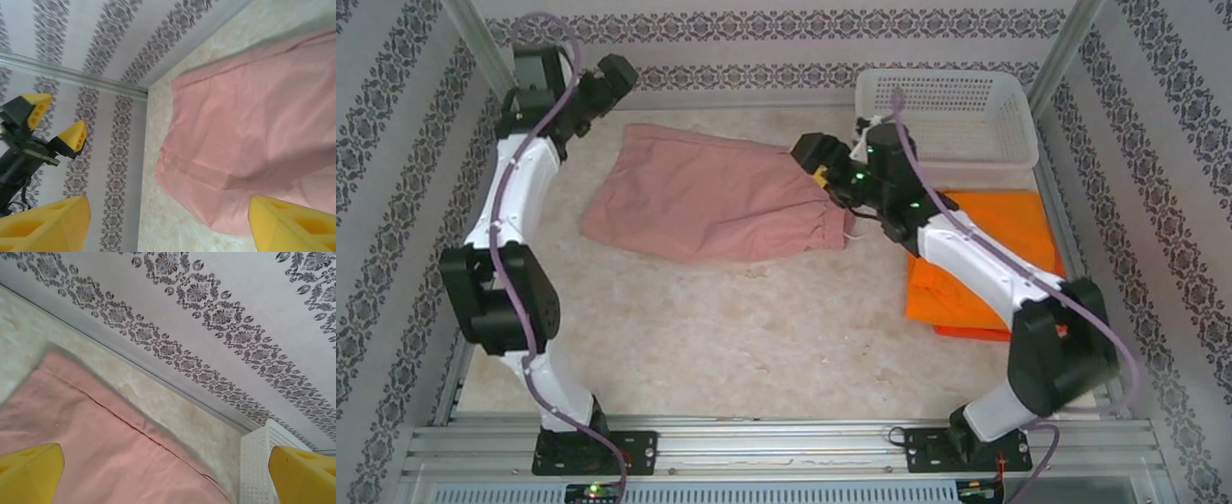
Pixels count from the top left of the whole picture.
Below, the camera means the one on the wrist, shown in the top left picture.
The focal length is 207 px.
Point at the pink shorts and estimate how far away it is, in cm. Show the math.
Pixel: (246, 142)
Endpoints: (245, 51), (245, 234)
Apparent size = 234 - 51 = 183 px
Physical size ≈ 28.4 cm
Distance = focal length × physical size / apparent size = 207 × 28.4 / 183 = 32.1 cm
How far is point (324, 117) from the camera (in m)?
0.233
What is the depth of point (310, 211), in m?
0.074
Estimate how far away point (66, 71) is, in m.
0.704
